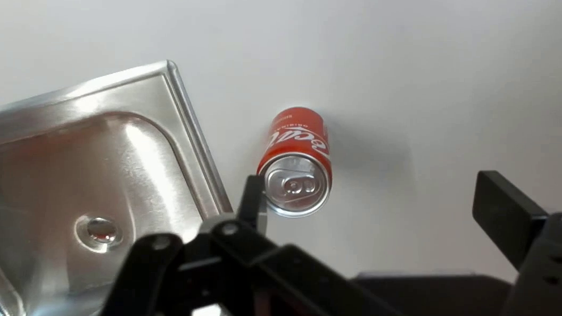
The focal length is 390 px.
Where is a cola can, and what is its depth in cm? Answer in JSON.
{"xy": [297, 137], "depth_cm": 28.8}
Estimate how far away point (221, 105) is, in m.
0.369
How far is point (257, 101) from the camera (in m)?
0.366
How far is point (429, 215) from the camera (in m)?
0.415
